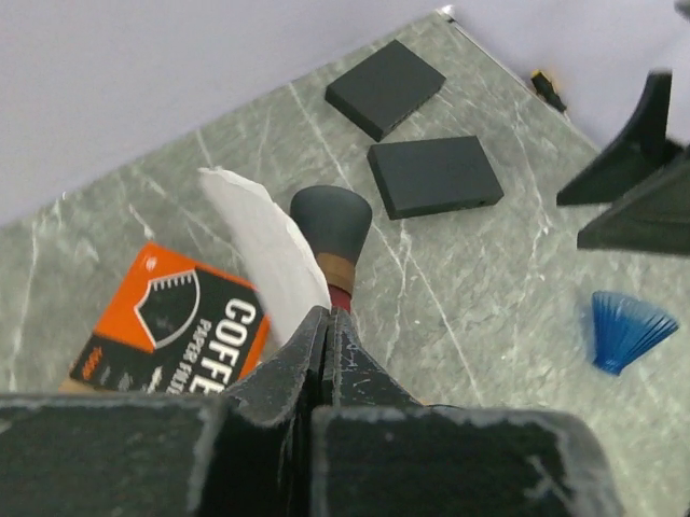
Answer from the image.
[request] Camera distance of the spot at [58, 291]?
[reply] The spot at [58, 291] is at a depth of 46 cm.
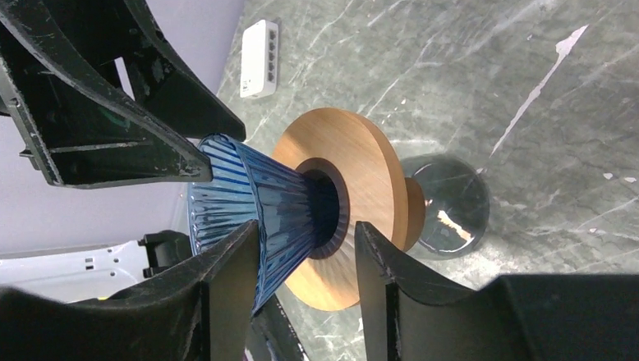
[request] Camera distance of the spot at [94, 231]?
[reply] The spot at [94, 231] is at a depth of 76 cm.
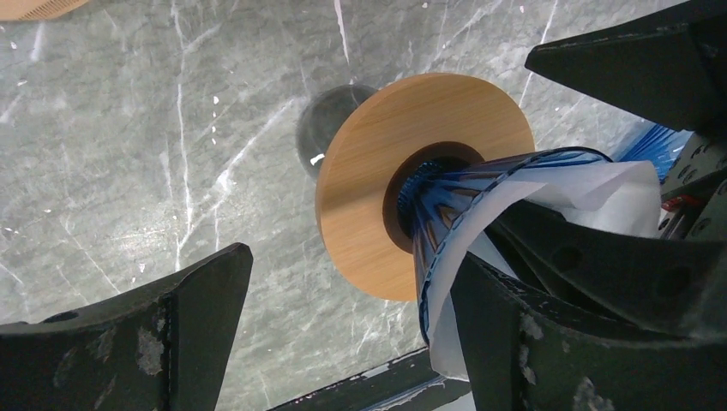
[request] Camera distance of the spot at [37, 180]?
[reply] The spot at [37, 180] is at a depth of 24 cm.
